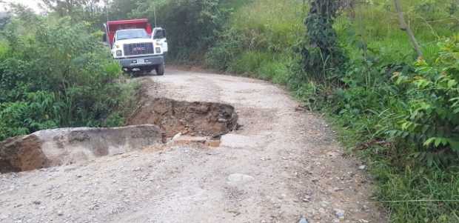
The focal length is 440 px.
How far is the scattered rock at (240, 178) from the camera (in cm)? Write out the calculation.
Endpoints: (227, 178), (254, 178)
Real size ≈ 30.8 cm
Apparent size = 254 - 227 = 27 px
Depth = focal length × real size / apparent size = 440 × 30.8 / 27 = 501.9 cm
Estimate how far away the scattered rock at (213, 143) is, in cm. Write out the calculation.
Endpoints: (205, 142), (220, 143)
Real size ≈ 22.1 cm
Apparent size = √((220 - 205)² + (143 - 142)²) = 15 px
Depth = focal length × real size / apparent size = 440 × 22.1 / 15 = 648.3 cm
